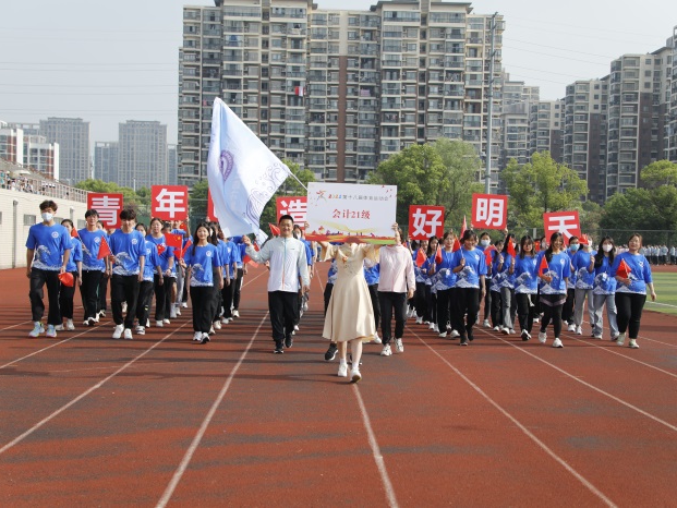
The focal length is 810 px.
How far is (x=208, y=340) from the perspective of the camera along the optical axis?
1191 centimetres

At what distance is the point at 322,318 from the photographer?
16455 millimetres

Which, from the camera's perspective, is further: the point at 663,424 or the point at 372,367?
the point at 372,367

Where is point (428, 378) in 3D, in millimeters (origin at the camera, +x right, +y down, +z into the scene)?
(1041, 1436, 9283)

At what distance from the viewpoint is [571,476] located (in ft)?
18.1

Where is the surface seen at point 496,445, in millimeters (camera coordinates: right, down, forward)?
(1230, 1489, 6274)

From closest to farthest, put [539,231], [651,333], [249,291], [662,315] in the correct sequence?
1. [651,333]
2. [662,315]
3. [249,291]
4. [539,231]

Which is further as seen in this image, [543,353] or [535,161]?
[535,161]

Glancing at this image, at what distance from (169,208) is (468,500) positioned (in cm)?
1219

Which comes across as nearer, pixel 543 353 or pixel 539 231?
pixel 543 353

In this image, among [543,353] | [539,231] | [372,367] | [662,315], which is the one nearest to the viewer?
[372,367]

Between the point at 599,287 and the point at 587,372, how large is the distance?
13.8 feet

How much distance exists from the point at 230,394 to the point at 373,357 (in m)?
3.31

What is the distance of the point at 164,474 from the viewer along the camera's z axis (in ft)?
17.5

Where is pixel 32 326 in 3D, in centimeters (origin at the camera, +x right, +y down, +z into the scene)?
(-513, 121, 1354)

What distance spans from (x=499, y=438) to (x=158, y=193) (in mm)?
11173

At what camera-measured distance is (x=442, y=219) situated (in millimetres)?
16363

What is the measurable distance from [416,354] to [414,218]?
18.2 ft

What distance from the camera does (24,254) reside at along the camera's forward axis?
36.8m

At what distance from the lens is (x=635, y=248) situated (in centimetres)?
1258

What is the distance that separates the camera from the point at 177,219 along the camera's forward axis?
16.3 meters

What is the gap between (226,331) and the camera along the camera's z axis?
13371 millimetres

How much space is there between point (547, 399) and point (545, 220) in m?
7.80
